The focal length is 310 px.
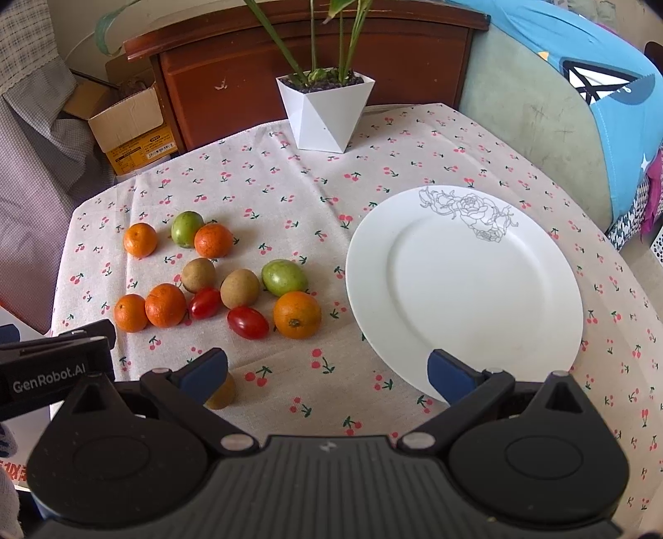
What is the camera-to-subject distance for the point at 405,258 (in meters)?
0.237

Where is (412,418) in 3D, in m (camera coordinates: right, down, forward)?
(0.053, 0.087, 0.173)

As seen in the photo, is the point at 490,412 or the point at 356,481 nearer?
the point at 356,481

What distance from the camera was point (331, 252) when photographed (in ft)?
0.814

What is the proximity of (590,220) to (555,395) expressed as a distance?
329 mm

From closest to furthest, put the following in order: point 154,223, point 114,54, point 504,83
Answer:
point 154,223
point 504,83
point 114,54

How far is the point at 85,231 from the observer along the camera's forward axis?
0.272m

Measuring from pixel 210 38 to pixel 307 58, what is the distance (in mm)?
121

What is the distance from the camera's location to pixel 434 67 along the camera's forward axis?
368 mm

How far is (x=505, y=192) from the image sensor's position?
28.9 cm

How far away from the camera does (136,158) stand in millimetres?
433

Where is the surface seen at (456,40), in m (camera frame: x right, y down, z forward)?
(0.195, -0.358, 0.331)

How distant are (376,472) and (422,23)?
47.1cm

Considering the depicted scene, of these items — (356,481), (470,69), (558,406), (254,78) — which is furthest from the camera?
(470,69)

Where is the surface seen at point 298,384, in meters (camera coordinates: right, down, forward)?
(-0.018, 0.067, 0.188)

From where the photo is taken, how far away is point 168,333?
0.678 feet

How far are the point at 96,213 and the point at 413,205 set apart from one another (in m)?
0.355

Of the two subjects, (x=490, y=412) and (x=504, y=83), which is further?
(x=504, y=83)

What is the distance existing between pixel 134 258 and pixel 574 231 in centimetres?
45.1

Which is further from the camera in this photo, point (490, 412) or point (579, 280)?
point (579, 280)

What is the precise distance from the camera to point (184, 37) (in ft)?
0.723

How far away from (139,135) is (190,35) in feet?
0.765

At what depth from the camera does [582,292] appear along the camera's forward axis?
21.5 centimetres
